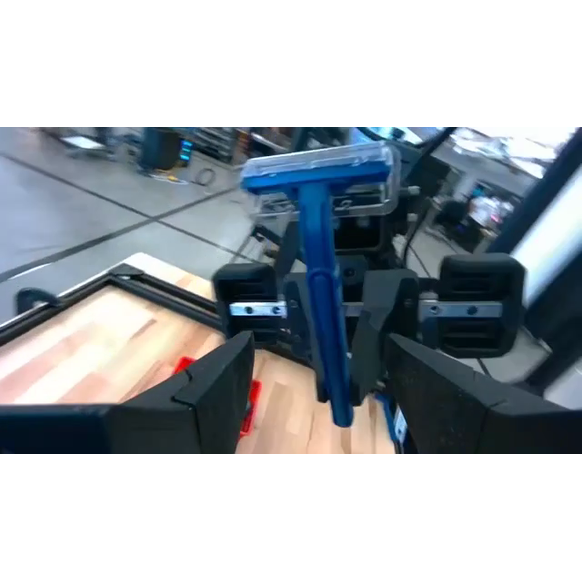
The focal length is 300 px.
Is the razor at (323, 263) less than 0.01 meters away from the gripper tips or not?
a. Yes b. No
b

